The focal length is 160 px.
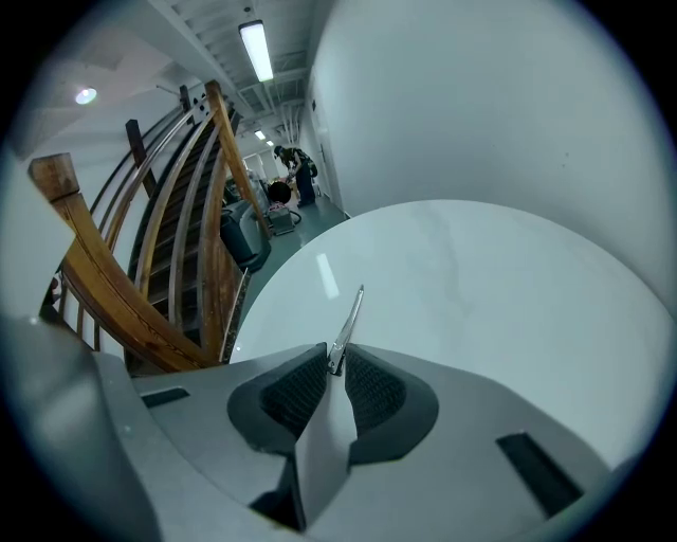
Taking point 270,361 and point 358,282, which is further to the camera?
point 358,282

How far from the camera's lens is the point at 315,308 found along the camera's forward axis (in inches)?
6.35

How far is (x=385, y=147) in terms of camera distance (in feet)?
2.713

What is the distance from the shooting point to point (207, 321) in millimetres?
816

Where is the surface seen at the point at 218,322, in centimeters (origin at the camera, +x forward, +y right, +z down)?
(91.2, -82.2, 36.9)

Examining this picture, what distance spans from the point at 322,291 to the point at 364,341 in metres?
0.076

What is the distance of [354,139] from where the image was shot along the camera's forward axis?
3.845 ft

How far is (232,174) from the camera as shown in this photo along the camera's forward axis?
5.425ft

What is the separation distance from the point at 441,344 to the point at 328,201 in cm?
361.9

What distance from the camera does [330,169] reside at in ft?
7.844

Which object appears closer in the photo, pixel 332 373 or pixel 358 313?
pixel 332 373

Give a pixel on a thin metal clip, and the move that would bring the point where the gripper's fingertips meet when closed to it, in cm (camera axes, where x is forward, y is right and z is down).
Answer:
(347, 329), offset (2.6, 1.5, 0.0)

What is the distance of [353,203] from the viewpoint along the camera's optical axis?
1.863m

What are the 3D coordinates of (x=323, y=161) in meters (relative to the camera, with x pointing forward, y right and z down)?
(2.715, -0.294, -2.049)

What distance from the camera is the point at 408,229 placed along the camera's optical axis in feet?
0.803

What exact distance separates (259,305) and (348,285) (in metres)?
0.110

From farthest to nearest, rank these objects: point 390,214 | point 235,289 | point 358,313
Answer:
point 235,289 > point 390,214 > point 358,313

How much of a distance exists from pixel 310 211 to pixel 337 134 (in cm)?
166.6
